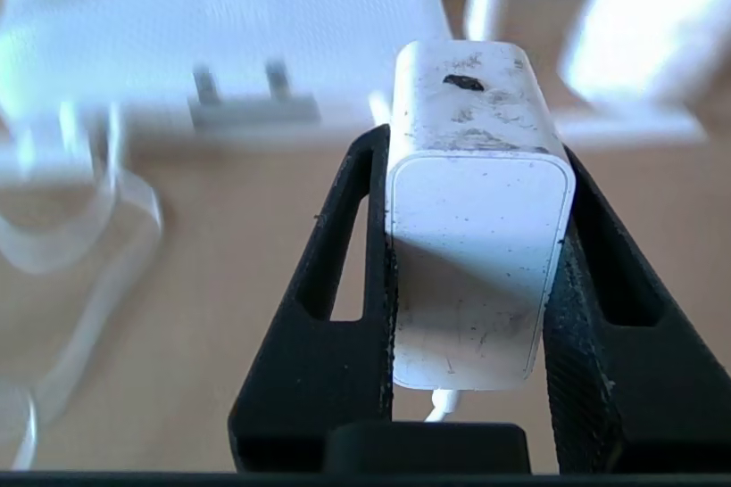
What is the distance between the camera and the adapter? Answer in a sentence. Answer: It's roughly 98 mm from the lens.
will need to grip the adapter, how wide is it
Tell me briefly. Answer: Around 30 mm across.
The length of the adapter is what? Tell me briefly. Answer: Best guess, 72 mm.
